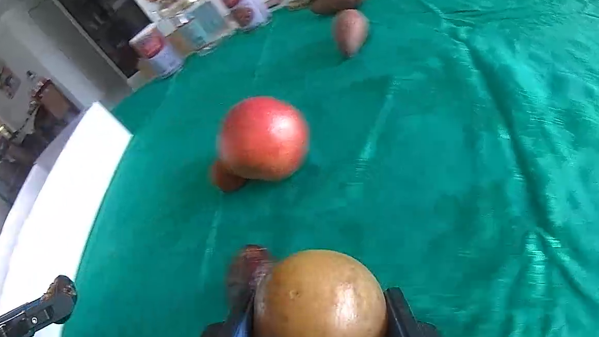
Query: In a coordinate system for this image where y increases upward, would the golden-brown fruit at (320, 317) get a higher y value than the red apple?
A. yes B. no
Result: B.
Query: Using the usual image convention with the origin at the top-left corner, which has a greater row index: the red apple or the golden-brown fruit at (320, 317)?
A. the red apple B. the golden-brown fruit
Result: B.
